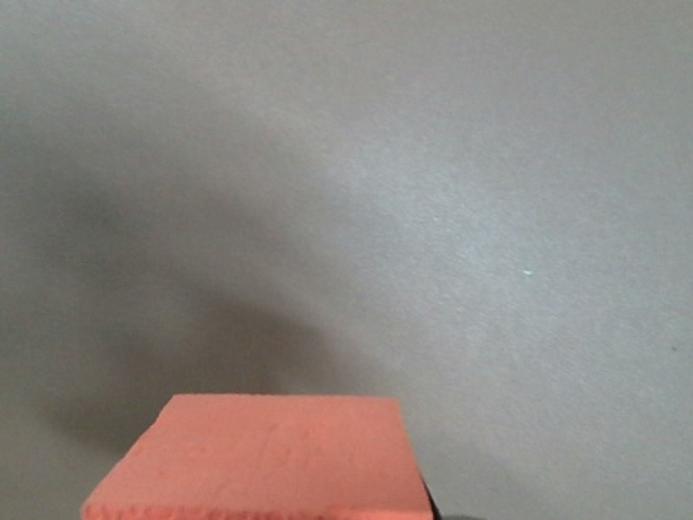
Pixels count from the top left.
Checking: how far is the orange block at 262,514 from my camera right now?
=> Around 9.9 centimeters
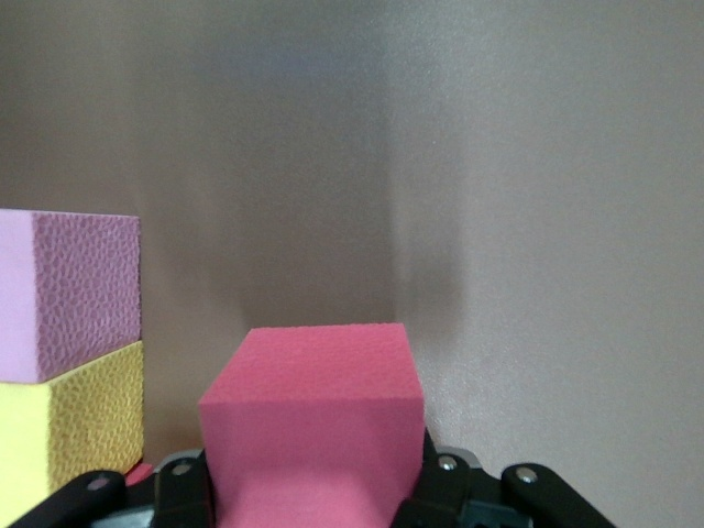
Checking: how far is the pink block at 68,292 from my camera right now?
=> Around 15.6 centimeters
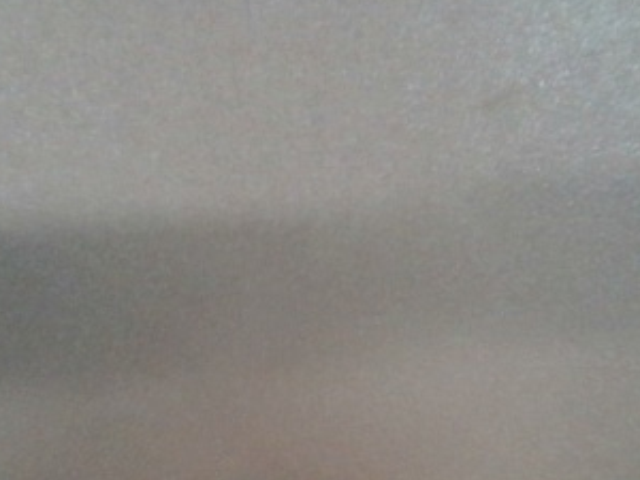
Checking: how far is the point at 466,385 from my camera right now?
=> Around 15.7 centimeters
